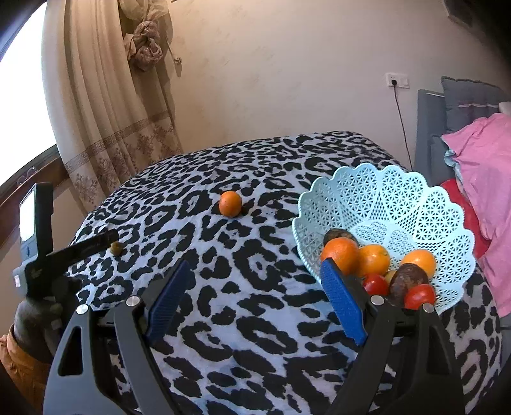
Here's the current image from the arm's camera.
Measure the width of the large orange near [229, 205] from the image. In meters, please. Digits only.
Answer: 0.033
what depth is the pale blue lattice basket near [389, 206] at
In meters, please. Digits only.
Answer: 0.228
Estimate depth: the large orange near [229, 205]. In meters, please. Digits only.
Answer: 0.288
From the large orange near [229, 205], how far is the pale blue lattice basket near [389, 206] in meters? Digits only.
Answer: 0.234
